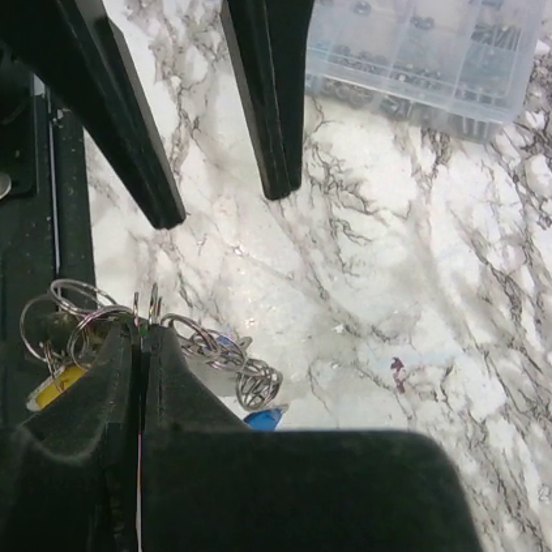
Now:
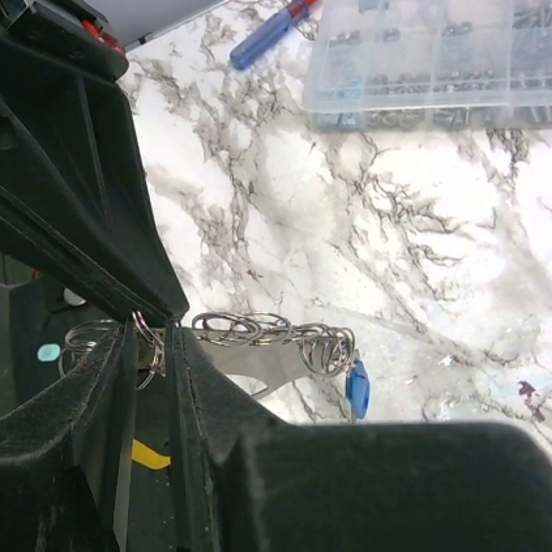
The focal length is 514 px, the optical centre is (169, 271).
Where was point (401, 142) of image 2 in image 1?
[346, 118]
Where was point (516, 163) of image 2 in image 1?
[437, 165]
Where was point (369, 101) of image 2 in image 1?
[329, 68]
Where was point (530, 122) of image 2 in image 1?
[459, 131]
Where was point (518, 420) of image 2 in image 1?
[384, 390]
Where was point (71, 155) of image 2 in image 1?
moved
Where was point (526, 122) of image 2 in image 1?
[455, 130]
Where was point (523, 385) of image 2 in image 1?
[395, 361]
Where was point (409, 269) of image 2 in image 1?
[326, 239]
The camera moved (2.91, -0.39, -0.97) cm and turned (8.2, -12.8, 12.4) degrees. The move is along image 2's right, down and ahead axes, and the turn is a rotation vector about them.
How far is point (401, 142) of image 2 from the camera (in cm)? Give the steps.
Match in image 1: (346, 118)
Lens distortion: small
Corrected for the turn = (346, 118) rotated by (-8.2, 12.8, -12.4) degrees = (443, 135)
Shift in x = 443 - 401 = 42 px
Pixels from centre = 443 - 169 = 274 px
Depth = (focal length × move right - pixels from centre × move ahead) / shift = (514 × 2.91 - 274 × (-0.97)) / 42 = (1495.74 - (-265.78)) / 42 = 1761.52 / 42 = 41.9 cm
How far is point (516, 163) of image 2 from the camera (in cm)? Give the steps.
Match in image 1: (437, 165)
Lens distortion: small
Corrected for the turn = (437, 165) rotated by (-8.2, 12.8, -12.4) degrees = (566, 155)
Shift in x = 566 - 516 = 50 px
Pixels from centre = 566 - 169 = 397 px
Depth = (focal length × move right - pixels from centre × move ahead) / shift = (514 × 2.91 - 397 × (-0.97)) / 50 = (1495.74 - (-385.09)) / 50 = 1880.83 / 50 = 37.6 cm
